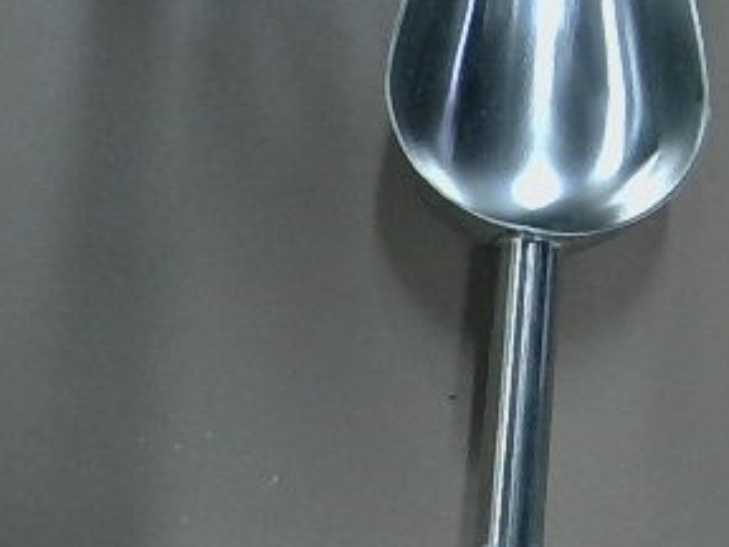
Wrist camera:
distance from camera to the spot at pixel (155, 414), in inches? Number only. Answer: 14.8
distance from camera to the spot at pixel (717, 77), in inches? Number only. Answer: 16.2
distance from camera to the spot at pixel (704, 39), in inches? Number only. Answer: 16.2
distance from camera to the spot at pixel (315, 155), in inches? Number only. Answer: 15.5
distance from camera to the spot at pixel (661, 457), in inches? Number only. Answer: 15.3
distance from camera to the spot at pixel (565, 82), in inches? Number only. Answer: 14.9
